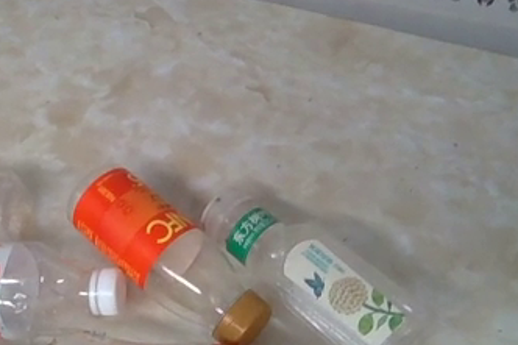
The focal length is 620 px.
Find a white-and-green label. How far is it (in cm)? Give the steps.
Position in the image: (314, 267)
Endpoints: (292, 249), (391, 333)
Size in the image = √((391 − 292)² + (333 − 249)²) = 130 px
True size ≈ 7.6 cm
Distance = focal length × true size / size in the image = 620 × 7.6 / 130 = 36.2 cm
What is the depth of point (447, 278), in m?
0.421
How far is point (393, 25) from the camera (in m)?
0.581
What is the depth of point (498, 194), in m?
0.453
